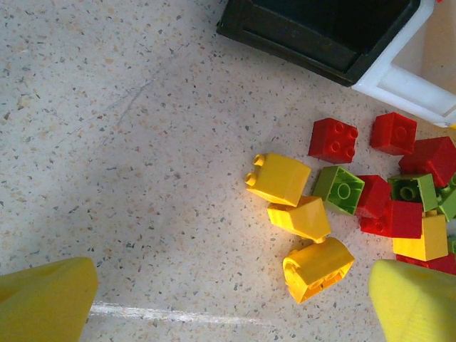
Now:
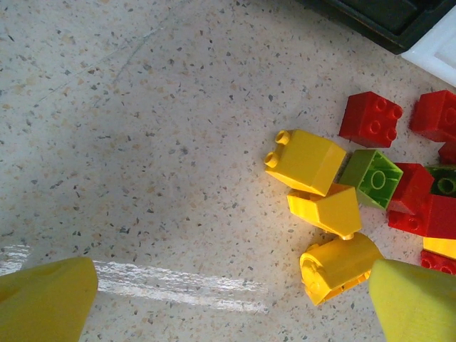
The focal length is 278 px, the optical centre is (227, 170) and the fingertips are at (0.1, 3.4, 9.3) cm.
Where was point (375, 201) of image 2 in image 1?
[343, 209]
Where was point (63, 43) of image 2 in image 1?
[78, 97]
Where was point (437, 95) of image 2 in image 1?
[388, 116]
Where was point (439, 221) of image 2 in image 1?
[403, 223]
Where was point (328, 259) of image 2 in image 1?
[305, 261]
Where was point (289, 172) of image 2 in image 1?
[265, 188]
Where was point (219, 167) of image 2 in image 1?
[207, 188]
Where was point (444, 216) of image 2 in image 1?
[406, 219]
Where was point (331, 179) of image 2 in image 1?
[300, 192]
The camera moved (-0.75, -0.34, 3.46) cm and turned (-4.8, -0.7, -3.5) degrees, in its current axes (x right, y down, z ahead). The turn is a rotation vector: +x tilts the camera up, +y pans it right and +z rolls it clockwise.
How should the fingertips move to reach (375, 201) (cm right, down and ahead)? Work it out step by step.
Same point in image 1: (343, 209)
Lens distortion: small
Without the rotation = (343, 209) rotated by (4.8, 0.7, 3.5) degrees = (344, 193)
Parallax in x = 344 - 375 = -31 px
Pixels from centre = 344 - 227 = 117 px
Depth = (focal length * move right - pixels from centre * move ahead) / parallax = (278 * (-0.75) - 117 * 3.46) / (-31) = (-208.5 - 404.82) / (-31) = -613.32 / (-31) = 19.8 cm
Right of the camera = (x - centre x) * depth / focal length = (375 - 227) * 19.8 / 278 = 10.5 cm
Down from the camera = (y - centre y) * depth / focal length = (201 - 170) * 19.8 / 278 = 2.2 cm
From the fingertips = (right, down, depth) - fingertips = (10.5, 2.2, 19.8) - (0.1, 3.4, 9.3) = (10.4, -1.2, 10.5) cm
Is that point where the fingertips would close? no
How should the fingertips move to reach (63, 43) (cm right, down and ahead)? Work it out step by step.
Same point in image 1: (78, 97)
Lens distortion: small
Without the rotation = (78, 97) rotated by (4.8, 0.7, 3.5) degrees = (84, 63)
Parallax in x = 84 - 63 = 21 px
Pixels from centre = 84 - 227 = -143 px
Depth = (focal length * move right - pixels from centre * move ahead) / parallax = (278 * (-0.75) - (-143) * 3.46) / 21 = (-208.5 - (-494.78)) / 21 = 286.28 / 21 = 13.6 cm
Right of the camera = (x - centre x) * depth / focal length = (63 - 227) * 13.6 / 278 = -8.0 cm
Down from the camera = (y - centre y) * depth / focal length = (43 - 170) * 13.6 / 278 = -6.2 cm
From the fingertips = (right, down, depth) - fingertips = (-8.0, -6.2, 13.6) - (0.1, 3.4, 9.3) = (-8.1, -9.6, 4.3) cm
Is that point where the fingertips would close? no
